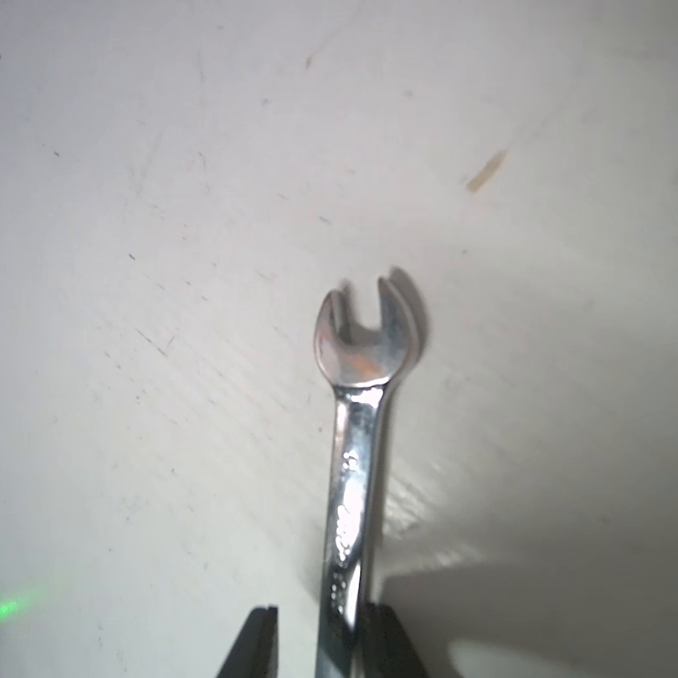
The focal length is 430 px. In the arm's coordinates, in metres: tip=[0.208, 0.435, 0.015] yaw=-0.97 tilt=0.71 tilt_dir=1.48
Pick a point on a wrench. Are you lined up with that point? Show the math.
Wrench: at (360, 365)
Going straight down, the gripper lands at: (316, 629)
Gap right in the image: about 0.011 m
Gap up in the image: about 0.055 m
Image right, in the arm's axes = (cos(yaw), sin(yaw)) = (cos(-0.97), sin(-0.97)) = (0.565, -0.825)
Image up, in the arm's axes = (-sin(yaw), cos(yaw)) = (0.825, 0.565)
Move = gap right * image right + gap up * image up = 0.011 * (0.565, -0.825) + 0.055 * (0.825, 0.565) = (0.052, 0.022) m
Target = tip + move = (0.208, 0.435) + (0.052, 0.022) = (0.260, 0.457) m
Length of the move = sqrt(0.052^2 + 0.022^2) = 0.056 m
Lined up (within 0.02 m)? 0.056 >= 0.02, so no
